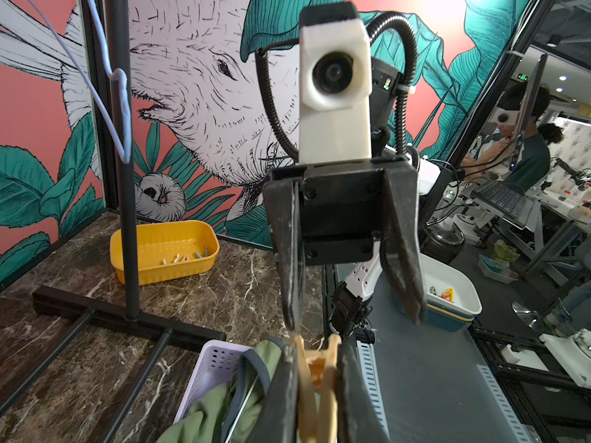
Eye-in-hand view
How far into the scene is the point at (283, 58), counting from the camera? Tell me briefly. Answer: The distance between the lens and the point at (283, 58) is 63.7 cm.
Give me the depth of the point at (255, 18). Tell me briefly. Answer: The camera is separated from the point at (255, 18) by 59.9 cm.
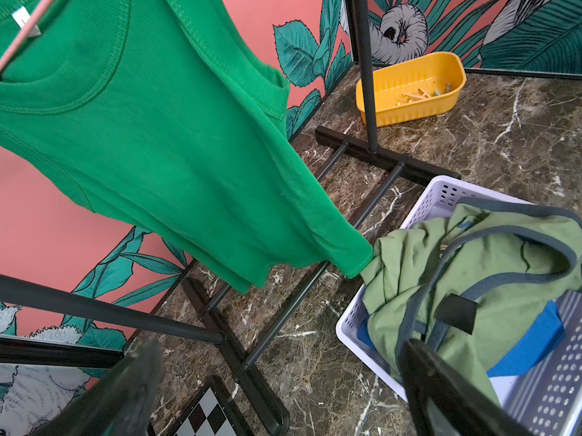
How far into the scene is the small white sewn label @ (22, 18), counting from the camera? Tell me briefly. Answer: The distance between the lens and the small white sewn label @ (22, 18) is 17.4 cm.
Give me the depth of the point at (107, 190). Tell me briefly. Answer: The camera is separated from the point at (107, 190) by 28.8 cm.
